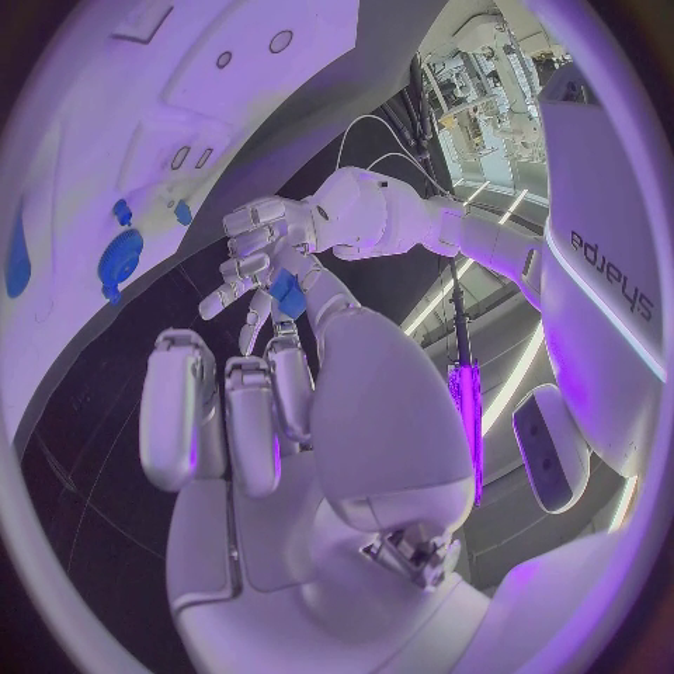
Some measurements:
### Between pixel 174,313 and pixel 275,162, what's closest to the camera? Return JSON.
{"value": "pixel 275,162"}

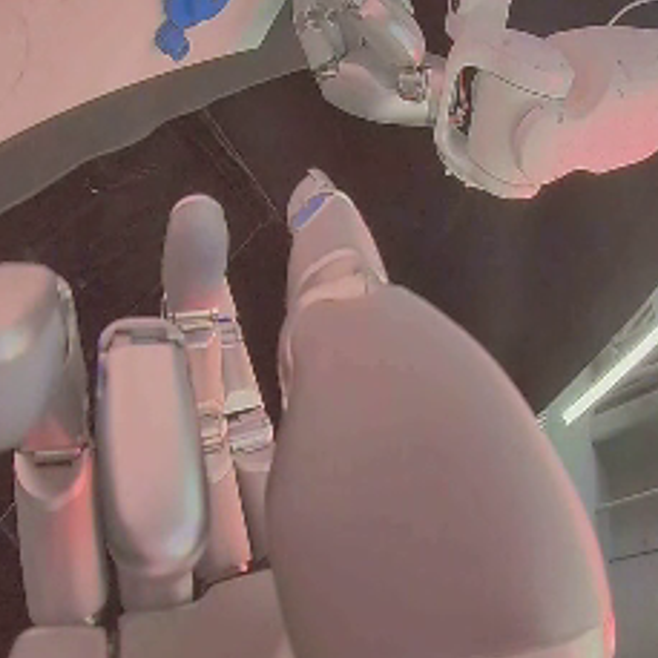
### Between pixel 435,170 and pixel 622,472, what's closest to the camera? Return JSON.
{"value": "pixel 435,170"}

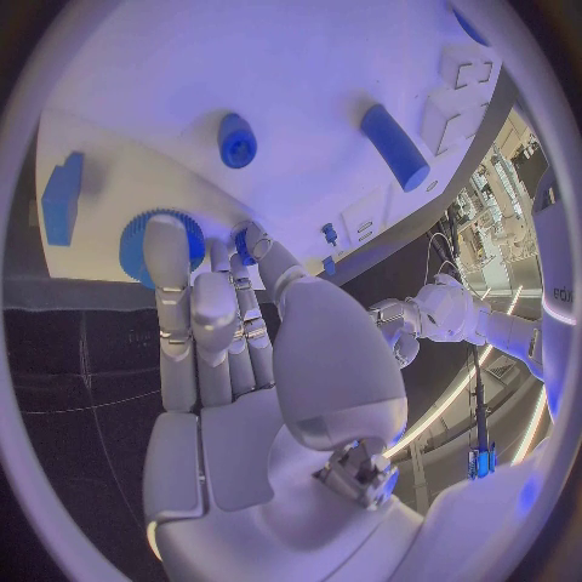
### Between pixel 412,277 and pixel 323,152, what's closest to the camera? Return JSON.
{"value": "pixel 323,152"}

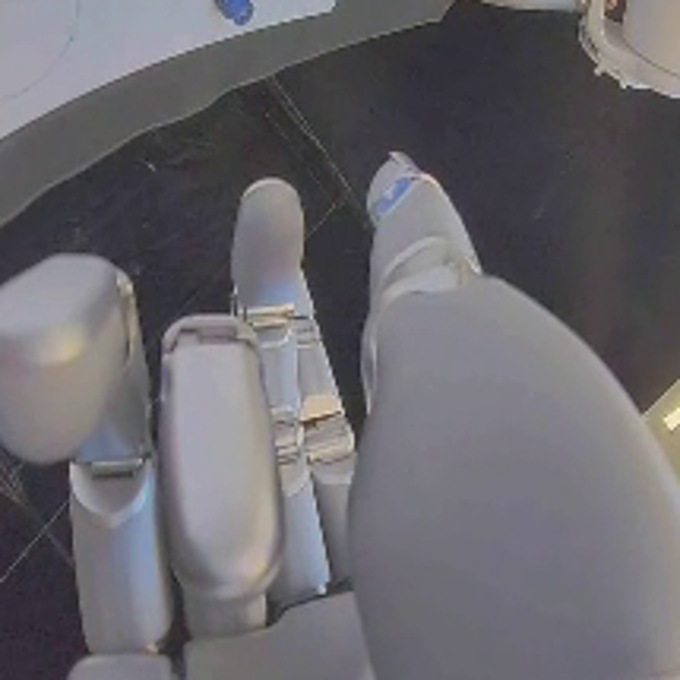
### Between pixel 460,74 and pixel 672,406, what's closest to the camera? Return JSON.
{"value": "pixel 460,74"}

